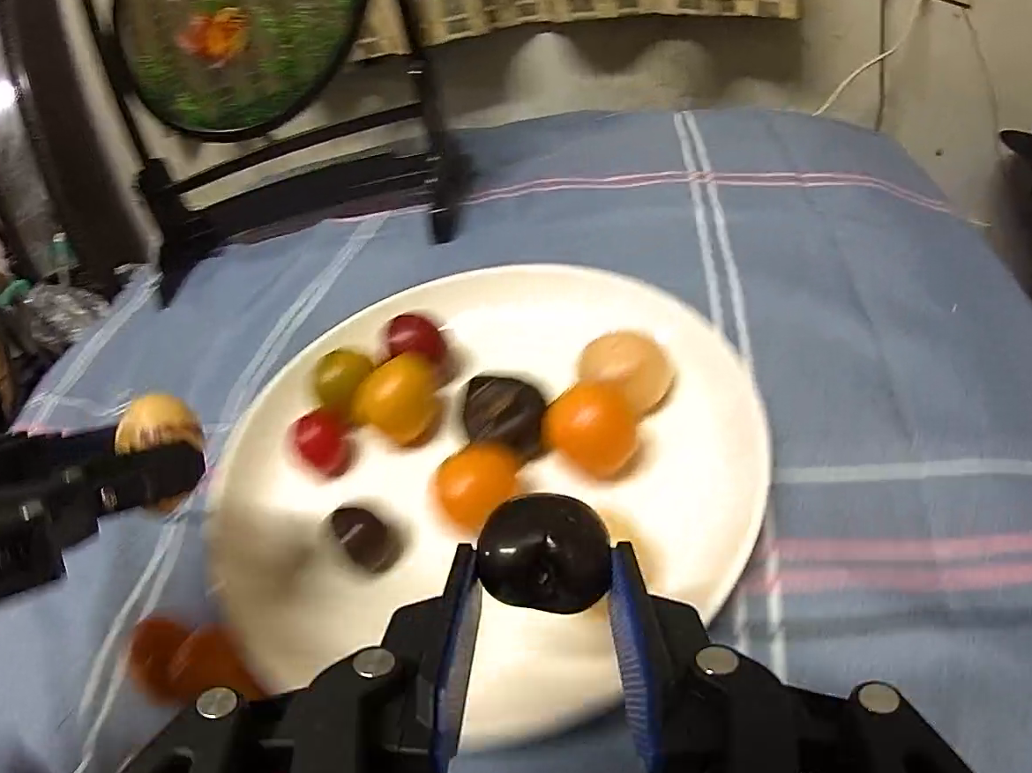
Q1. Test: the glossy dark purple plum width greater than 0.064 m? Reply YES or NO.
A1. NO

Q2. How far is the glossy dark purple plum from where the picture was taken? I need it in metres.
A2. Looks like 0.115 m.

